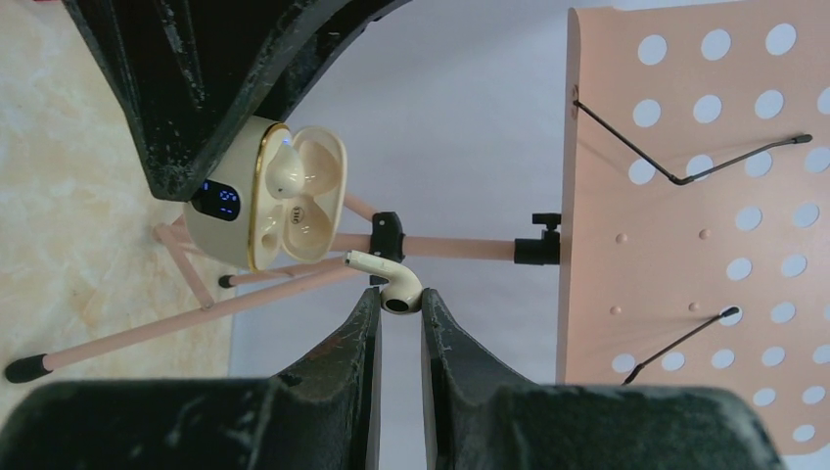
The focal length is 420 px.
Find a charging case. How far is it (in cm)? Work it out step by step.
Position in the image: (246, 224)
Endpoints: (252, 271), (276, 122)
Size in the image = √((276 - 252)² + (271 - 122)²) = 151 px
Actual size ≈ 5.1 cm
Depth = focal length · actual size / size in the image = 420 · 5.1 / 151 = 14.2 cm
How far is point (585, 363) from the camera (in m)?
0.368
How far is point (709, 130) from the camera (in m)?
0.307
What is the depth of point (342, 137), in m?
0.694
